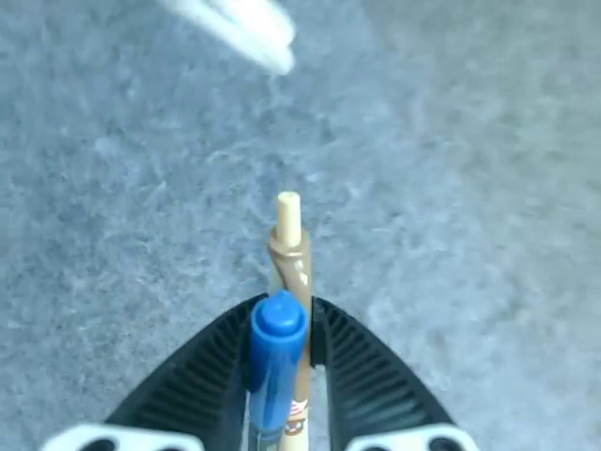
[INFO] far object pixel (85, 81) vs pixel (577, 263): pixel (577, 263)
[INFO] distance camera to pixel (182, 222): 19 centimeters
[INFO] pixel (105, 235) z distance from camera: 18 centimeters
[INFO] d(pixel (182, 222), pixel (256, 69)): 7 centimeters
